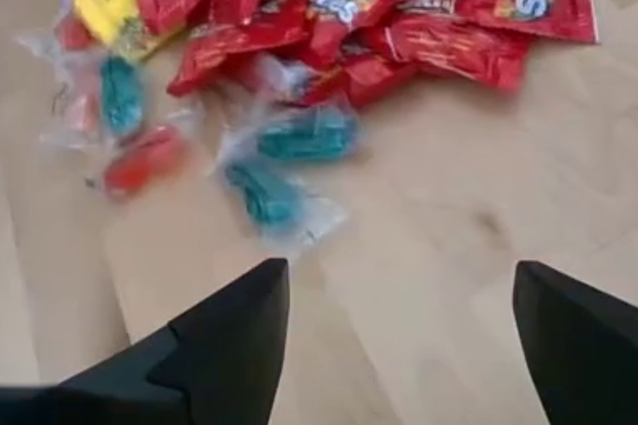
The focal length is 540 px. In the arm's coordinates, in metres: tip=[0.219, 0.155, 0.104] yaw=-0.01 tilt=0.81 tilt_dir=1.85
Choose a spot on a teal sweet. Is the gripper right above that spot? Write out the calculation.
Teal sweet: pixel (120, 79)
Going straight down, the gripper lands at: (466, 346)
Offset right in the image ~ -0.178 m
Offset up in the image ~ 0.148 m
Image right, in the arm's axes = (cos(yaw), sin(yaw)) = (cos(-0.01), sin(-0.01)) = (1.000, -0.010)
Image up, in the arm's axes = (-sin(yaw), cos(yaw)) = (0.010, 1.000)
Move = offset right * image right + offset up * image up = -0.178 * (1.000, -0.010) + 0.148 * (0.010, 1.000) = (-0.177, 0.150) m
Goal = tip + move = (0.219, 0.155) + (-0.177, 0.150) = (0.042, 0.305) m
Length of the move = sqrt((-0.177)**2 + 0.150**2) = 0.232 m
Lined up (within 0.02 m)? 0.232 >= 0.02, so no
